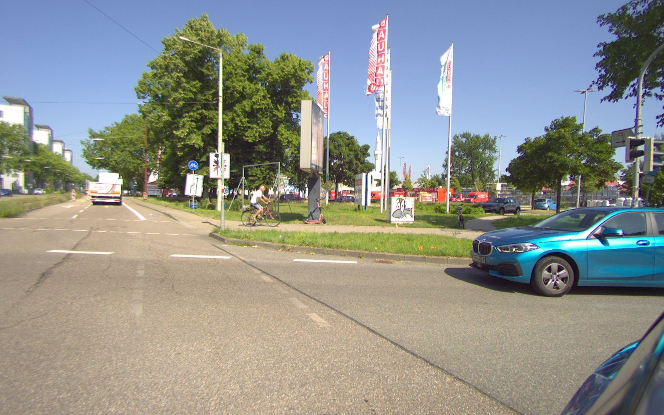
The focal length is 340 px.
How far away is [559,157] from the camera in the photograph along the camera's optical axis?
75.7 feet

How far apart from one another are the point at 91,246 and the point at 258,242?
14.2 ft

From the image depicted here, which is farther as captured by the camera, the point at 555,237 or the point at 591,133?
the point at 591,133

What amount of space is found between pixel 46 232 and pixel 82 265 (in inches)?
273

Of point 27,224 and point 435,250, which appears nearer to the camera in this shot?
point 435,250

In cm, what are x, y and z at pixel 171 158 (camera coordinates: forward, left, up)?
(4439, 2018, 564)

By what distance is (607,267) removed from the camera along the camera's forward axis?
5.40 m

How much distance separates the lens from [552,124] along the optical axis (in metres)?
24.3

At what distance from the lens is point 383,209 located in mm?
21024

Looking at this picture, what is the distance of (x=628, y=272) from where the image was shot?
5.40 metres

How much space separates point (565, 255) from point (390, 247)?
13.5ft

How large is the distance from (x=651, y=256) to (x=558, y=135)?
21.6 m

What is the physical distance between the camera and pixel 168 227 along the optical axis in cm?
1438

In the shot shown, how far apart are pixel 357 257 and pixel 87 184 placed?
33543 millimetres

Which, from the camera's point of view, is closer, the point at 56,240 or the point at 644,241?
the point at 644,241

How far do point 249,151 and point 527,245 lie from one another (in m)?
40.8

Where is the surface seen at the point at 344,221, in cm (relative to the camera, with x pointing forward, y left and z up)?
(1676, -85, -82)

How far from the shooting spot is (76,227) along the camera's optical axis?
1326cm

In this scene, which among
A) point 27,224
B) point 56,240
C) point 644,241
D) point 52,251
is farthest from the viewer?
point 27,224

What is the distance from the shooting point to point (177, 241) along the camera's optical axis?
413 inches

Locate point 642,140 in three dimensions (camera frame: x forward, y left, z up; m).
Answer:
(8.41, -7.71, 1.49)

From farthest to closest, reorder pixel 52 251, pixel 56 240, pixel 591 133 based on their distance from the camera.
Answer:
pixel 591 133 > pixel 56 240 > pixel 52 251

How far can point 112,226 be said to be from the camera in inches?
553
